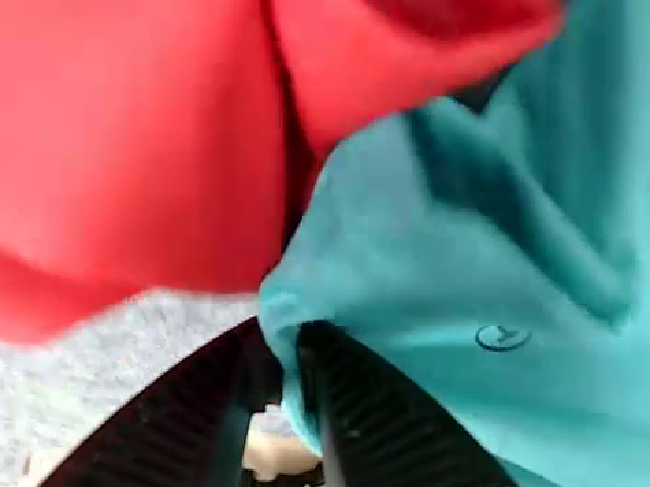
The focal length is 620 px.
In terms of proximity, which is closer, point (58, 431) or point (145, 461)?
point (145, 461)

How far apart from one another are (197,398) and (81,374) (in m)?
0.10

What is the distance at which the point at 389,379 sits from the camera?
10.8 centimetres

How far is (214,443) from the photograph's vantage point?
0.304 ft

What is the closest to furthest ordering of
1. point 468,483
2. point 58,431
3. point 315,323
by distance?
point 468,483 < point 315,323 < point 58,431

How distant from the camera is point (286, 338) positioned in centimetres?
12.6

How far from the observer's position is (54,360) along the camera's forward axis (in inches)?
7.08

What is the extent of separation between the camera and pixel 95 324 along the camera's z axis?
0.17m

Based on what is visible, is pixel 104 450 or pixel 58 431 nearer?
pixel 104 450

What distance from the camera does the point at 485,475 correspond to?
0.09m

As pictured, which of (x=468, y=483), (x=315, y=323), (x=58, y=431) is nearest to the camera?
(x=468, y=483)

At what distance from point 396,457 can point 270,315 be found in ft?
0.15

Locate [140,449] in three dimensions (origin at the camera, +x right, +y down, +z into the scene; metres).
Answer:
(-0.027, 0.030, 0.091)

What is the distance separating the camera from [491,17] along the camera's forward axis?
9.7cm

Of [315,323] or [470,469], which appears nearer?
[470,469]

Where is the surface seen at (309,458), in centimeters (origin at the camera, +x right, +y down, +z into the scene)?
(-0.5, 7.2, 21.0)

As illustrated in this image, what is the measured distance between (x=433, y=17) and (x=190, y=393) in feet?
0.24

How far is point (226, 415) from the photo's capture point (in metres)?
0.10

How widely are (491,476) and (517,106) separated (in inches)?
2.37

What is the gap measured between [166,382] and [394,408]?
0.128ft

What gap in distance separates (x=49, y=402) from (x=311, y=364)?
12.0 centimetres

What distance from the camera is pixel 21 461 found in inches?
8.96

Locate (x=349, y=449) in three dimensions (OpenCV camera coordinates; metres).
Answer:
(0.004, 0.030, 0.092)
